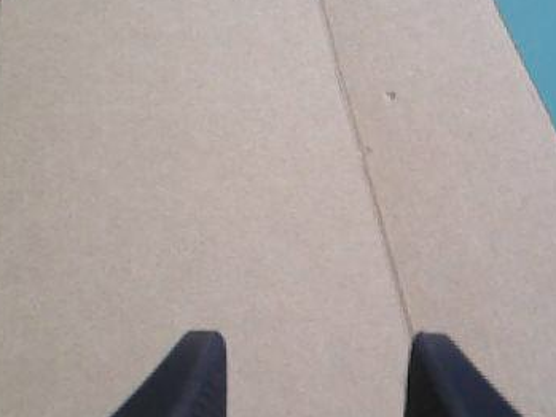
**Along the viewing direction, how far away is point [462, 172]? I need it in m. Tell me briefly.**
About 0.399m from the camera.

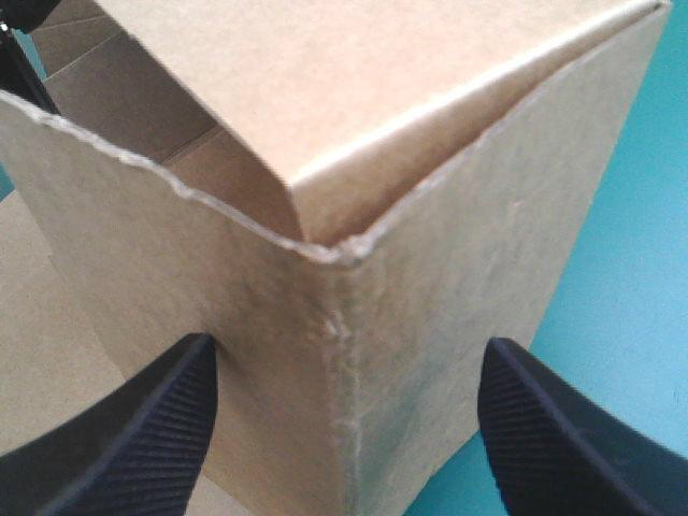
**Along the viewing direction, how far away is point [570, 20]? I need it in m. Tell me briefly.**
About 0.102m from the camera.

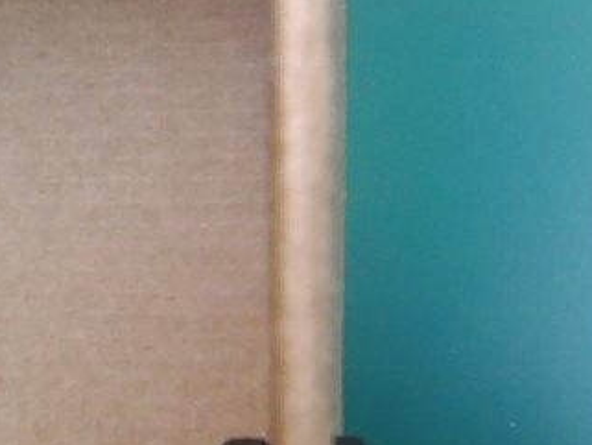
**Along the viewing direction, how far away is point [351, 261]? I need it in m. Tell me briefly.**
About 0.363m from the camera.

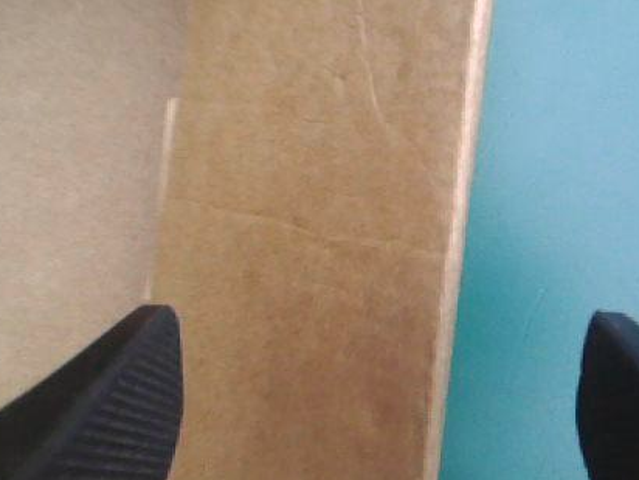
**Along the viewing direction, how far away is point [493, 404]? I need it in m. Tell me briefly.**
About 0.254m from the camera.

